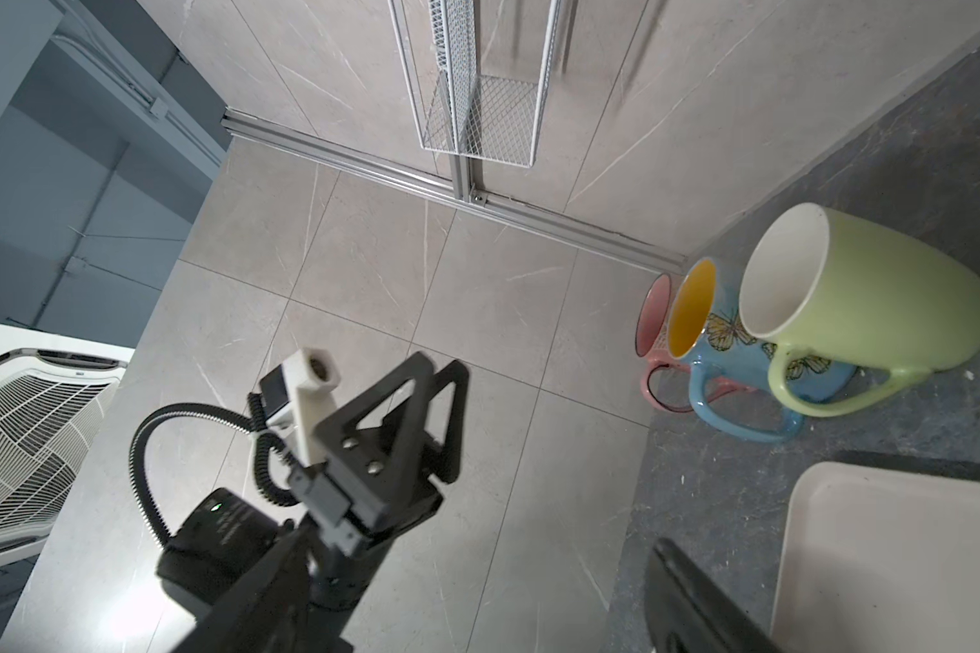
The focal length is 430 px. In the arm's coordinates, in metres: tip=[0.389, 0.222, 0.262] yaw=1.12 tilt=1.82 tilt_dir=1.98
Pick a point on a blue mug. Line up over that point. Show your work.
Blue mug: at (713, 344)
Spot straight below the gripper: right of the image
Error right in the image ≈ 0.151 m (measured parallel to the ground, though from here the point appears left of the landing spot)
Error up in the image ≈ 0.222 m
Image right, in the arm's axes = (cos(yaw), sin(yaw)) = (cos(1.12), sin(1.12)) = (0.436, 0.900)
Image up, in the arm's axes = (-sin(yaw), cos(yaw)) = (-0.900, 0.436)
Move = error right × image right + error up × image up = 0.151 × (0.436, 0.900) + 0.222 × (-0.900, 0.436) = (-0.134, 0.233) m
Goal = tip + move = (0.389, 0.222) + (-0.134, 0.233) = (0.255, 0.455) m
Length of the move = √((-0.134)² + 0.233²) = 0.269 m
Lined up before the move (within 0.02 m)? 0.269 ≥ 0.02, so no
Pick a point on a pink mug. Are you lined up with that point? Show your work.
Pink mug: at (653, 346)
Spot straight below the gripper: right of the image
Error right in the image ≈ 0.165 m (measured parallel to the ground, though from here the point appears left of the landing spot)
Error up in the image ≈ 0.314 m
Image right, in the arm's axes = (cos(yaw), sin(yaw)) = (cos(1.12), sin(1.12)) = (0.436, 0.900)
Image up, in the arm's axes = (-sin(yaw), cos(yaw)) = (-0.900, 0.436)
Move = error right × image right + error up × image up = 0.165 × (0.436, 0.900) + 0.314 × (-0.900, 0.436) = (-0.211, 0.285) m
Goal = tip + move = (0.389, 0.222) + (-0.211, 0.285) = (0.178, 0.507) m
Length of the move = √((-0.211)² + 0.285²) = 0.355 m
Lined up (within 0.02 m)? 0.355 ≥ 0.02, so no
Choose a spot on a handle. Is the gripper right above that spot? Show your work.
Handle: at (902, 379)
Spot straight below the gripper: right of the image
Error right in the image ≈ 0.147 m (measured parallel to the ground, though from here the point appears left of the landing spot)
Error up in the image ≈ 0.156 m
Image right, in the arm's axes = (cos(yaw), sin(yaw)) = (cos(1.12), sin(1.12)) = (0.436, 0.900)
Image up, in the arm's axes = (-sin(yaw), cos(yaw)) = (-0.900, 0.436)
Move = error right × image right + error up × image up = 0.147 × (0.436, 0.900) + 0.156 × (-0.900, 0.436) = (-0.076, 0.200) m
Goal = tip + move = (0.389, 0.222) + (-0.076, 0.200) = (0.313, 0.422) m
Length of the move = √((-0.076)² + 0.200²) = 0.214 m
Lined up (within 0.02 m)? 0.214 ≥ 0.02, so no
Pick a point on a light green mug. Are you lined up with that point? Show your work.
Light green mug: at (850, 293)
Spot straight below the gripper: right of the image
Error right in the image ≈ 0.165 m (measured parallel to the ground, though from here the point appears left of the landing spot)
Error up in the image ≈ 0.120 m
Image right, in the arm's axes = (cos(yaw), sin(yaw)) = (cos(1.12), sin(1.12)) = (0.436, 0.900)
Image up, in the arm's axes = (-sin(yaw), cos(yaw)) = (-0.900, 0.436)
Move = error right × image right + error up × image up = 0.165 × (0.436, 0.900) + 0.120 × (-0.900, 0.436) = (-0.036, 0.201) m
Goal = tip + move = (0.389, 0.222) + (-0.036, 0.201) = (0.353, 0.423) m
Length of the move = √((-0.036)² + 0.201²) = 0.204 m
Lined up (within 0.02 m)? 0.204 ≥ 0.02, so no
